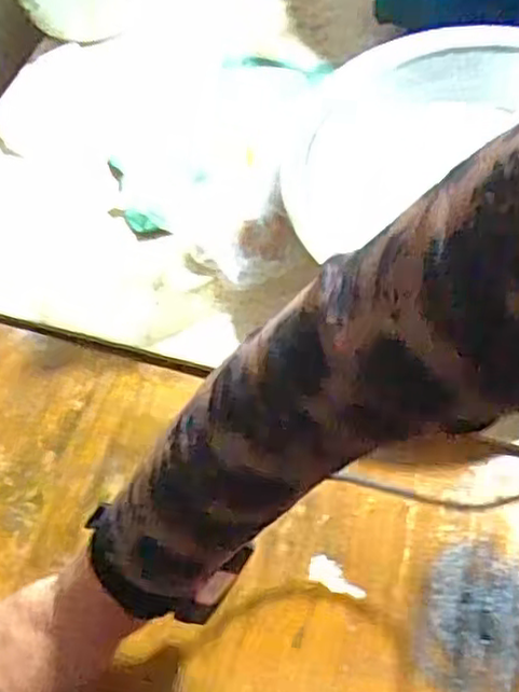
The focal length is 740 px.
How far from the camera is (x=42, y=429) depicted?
657mm

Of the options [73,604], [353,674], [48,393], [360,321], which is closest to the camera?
[360,321]

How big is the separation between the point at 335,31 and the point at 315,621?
2.197 ft

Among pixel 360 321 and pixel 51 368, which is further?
pixel 51 368

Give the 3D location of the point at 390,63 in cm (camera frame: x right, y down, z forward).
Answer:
(12.1, -26.2, 69.9)

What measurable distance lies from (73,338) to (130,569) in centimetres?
32.8

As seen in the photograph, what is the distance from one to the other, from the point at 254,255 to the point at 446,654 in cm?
35.8

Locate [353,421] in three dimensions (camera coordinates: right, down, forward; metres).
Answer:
(0.042, 0.034, 0.329)

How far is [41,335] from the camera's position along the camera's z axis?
0.705 meters

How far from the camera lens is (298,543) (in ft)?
1.896

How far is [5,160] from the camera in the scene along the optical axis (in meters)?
0.833

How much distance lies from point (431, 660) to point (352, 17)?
71.4 cm

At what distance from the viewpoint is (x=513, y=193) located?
246 millimetres

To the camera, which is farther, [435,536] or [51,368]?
[51,368]

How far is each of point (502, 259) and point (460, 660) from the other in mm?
380

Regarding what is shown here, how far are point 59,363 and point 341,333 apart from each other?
438 millimetres

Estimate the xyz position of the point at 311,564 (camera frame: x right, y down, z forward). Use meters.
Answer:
(0.040, 0.170, 0.568)

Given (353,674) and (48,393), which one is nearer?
(353,674)

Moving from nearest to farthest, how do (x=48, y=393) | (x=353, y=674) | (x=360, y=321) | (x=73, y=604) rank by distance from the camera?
(x=360, y=321) → (x=73, y=604) → (x=353, y=674) → (x=48, y=393)

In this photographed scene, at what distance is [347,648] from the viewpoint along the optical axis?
1.757ft

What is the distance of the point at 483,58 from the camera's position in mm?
696

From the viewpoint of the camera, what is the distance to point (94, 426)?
0.654m

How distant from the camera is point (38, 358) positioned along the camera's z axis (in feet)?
2.276
